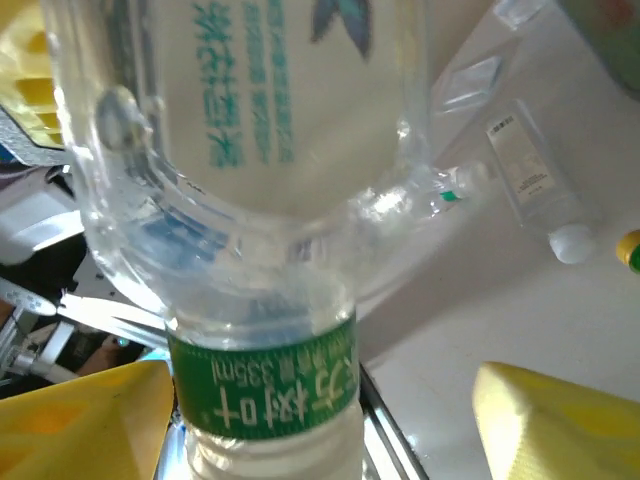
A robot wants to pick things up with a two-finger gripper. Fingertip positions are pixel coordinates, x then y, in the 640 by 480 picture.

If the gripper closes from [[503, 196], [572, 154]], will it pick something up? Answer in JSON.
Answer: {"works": true}

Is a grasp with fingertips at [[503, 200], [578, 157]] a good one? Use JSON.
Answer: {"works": true}

